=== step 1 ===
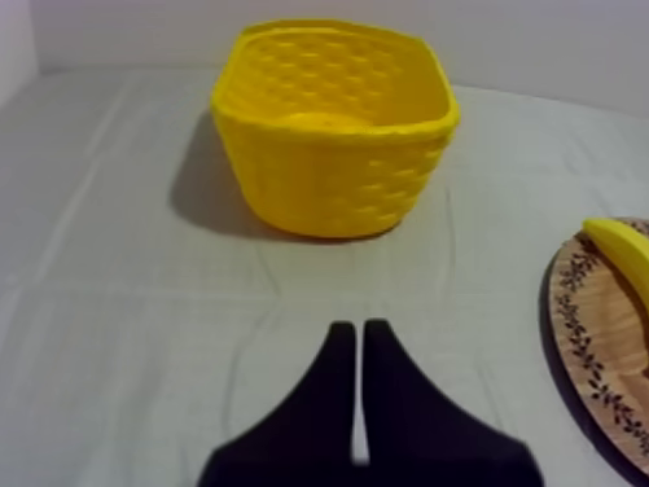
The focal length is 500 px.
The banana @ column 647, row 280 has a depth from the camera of 37 cm.
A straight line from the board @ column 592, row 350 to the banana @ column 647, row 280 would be 10 cm long.
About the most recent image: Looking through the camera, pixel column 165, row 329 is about 34 cm away.
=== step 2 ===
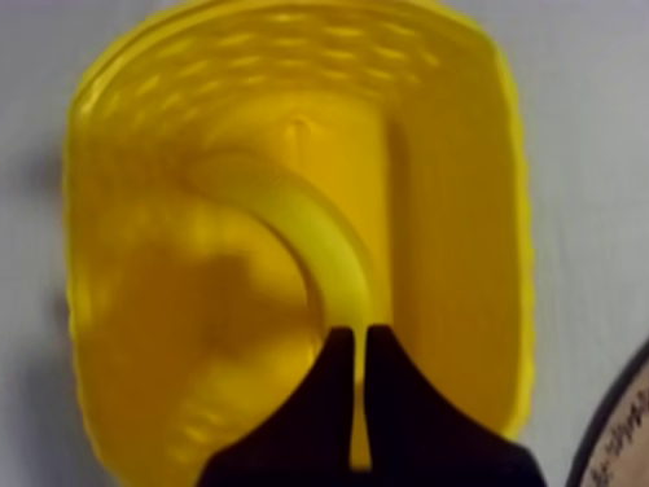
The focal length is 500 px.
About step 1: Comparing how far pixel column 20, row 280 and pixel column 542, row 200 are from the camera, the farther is pixel column 542, row 200.
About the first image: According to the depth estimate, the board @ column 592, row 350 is 34 cm from the camera.
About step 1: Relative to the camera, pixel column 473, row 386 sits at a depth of 32 cm.
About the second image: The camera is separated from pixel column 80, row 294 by 20 cm.
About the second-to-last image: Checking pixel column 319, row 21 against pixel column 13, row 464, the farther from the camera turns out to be pixel column 319, row 21.
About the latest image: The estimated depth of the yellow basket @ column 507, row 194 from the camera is 19 cm.
